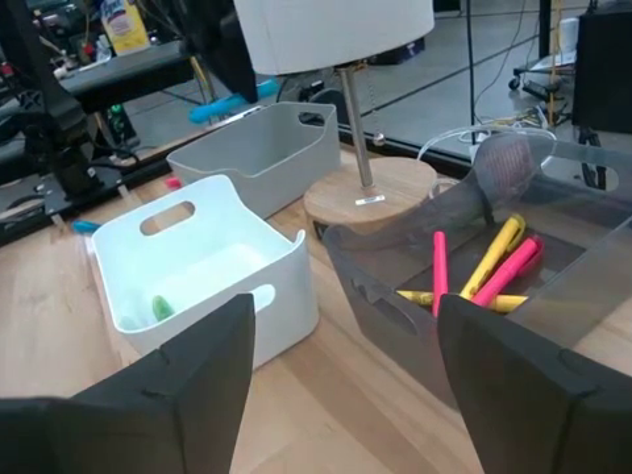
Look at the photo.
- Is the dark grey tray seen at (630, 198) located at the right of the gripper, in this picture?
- yes
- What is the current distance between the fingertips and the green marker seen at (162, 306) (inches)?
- approx. 12.9 in
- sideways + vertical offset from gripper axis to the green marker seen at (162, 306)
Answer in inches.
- left by 5.9 in and down by 5.6 in
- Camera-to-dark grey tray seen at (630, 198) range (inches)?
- approx. 11.3 in
